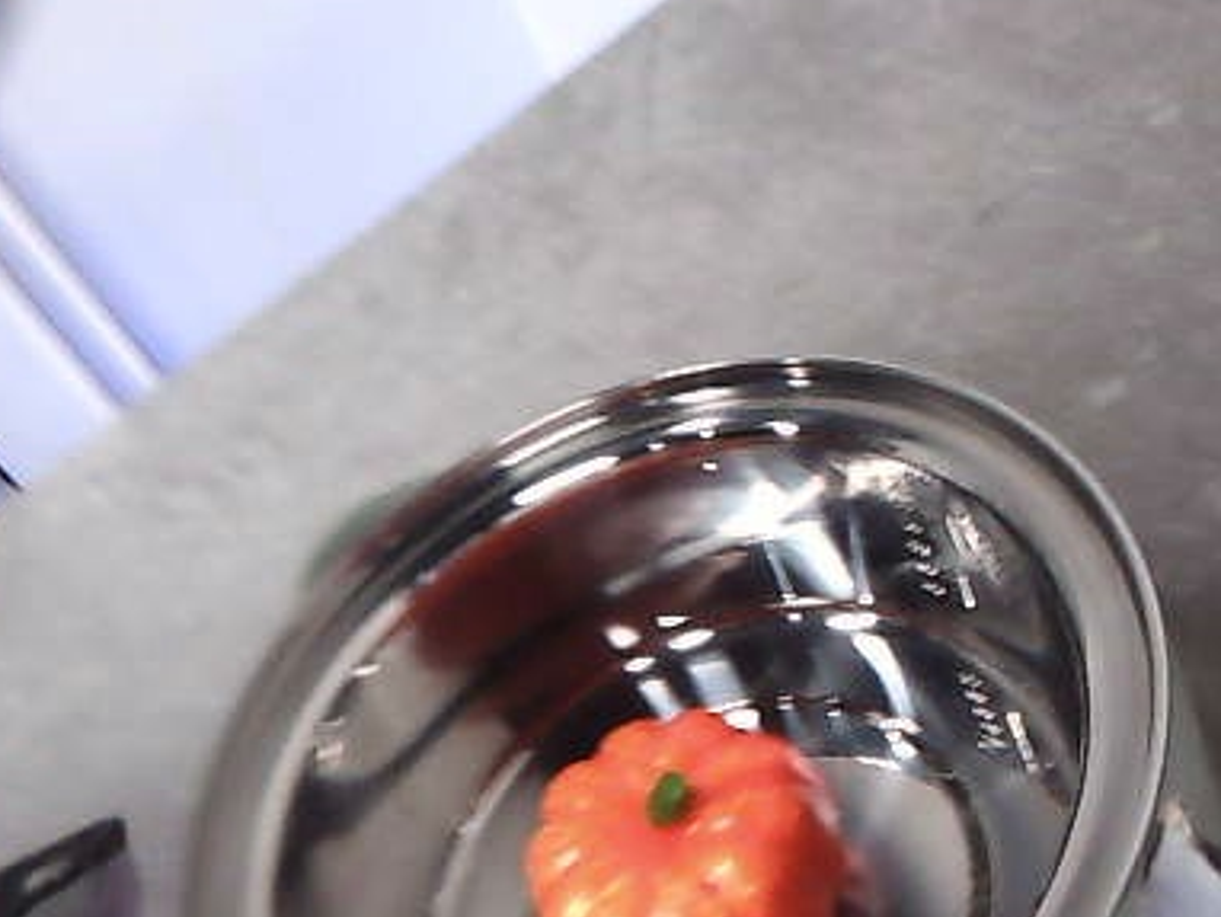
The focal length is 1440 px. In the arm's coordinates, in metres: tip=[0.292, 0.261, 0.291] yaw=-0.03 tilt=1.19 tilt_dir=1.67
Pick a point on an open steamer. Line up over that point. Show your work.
Open steamer: pixel (1056, 541)
Where the gripper would land: below the picture
Error right in the picture: about 0.056 m
Error up in the picture: about 0.170 m
Picture right, in the arm's axes = (cos(yaw), sin(yaw)) = (cos(-0.03), sin(-0.03)) = (1.000, -0.030)
Picture up, in the arm's axes = (-sin(yaw), cos(yaw)) = (0.030, 1.000)
Move = error right * picture right + error up * picture up = 0.056 * (1.000, -0.030) + 0.170 * (0.030, 1.000) = (0.061, 0.168) m
Target = tip + move = (0.292, 0.261) + (0.061, 0.168) = (0.353, 0.429) m
Length of the move = sqrt(0.061^2 + 0.168^2) = 0.179 m
Lined up before moving (within 0.02 m)? 0.179 >= 0.02, so no
